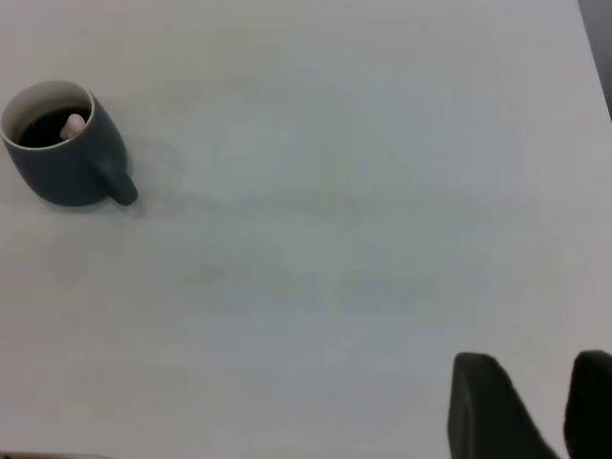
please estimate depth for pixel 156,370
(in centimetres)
47.6
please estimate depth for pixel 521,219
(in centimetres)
55.4
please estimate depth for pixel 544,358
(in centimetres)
48.8
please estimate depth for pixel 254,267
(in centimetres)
52.4
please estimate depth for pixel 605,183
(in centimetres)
57.6
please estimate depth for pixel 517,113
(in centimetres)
61.8
